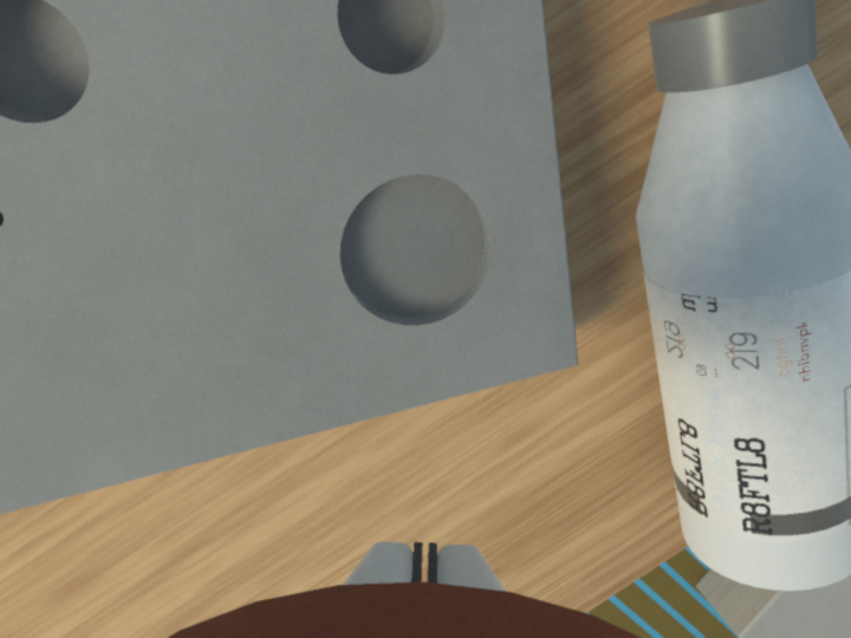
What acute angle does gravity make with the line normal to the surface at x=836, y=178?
27 degrees

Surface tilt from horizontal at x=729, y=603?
90 degrees

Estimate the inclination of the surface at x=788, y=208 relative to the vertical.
67 degrees

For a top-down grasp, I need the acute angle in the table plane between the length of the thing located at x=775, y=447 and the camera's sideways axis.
75 degrees

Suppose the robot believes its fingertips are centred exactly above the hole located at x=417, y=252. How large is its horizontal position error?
3.7 cm

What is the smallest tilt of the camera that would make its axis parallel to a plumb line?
23 degrees

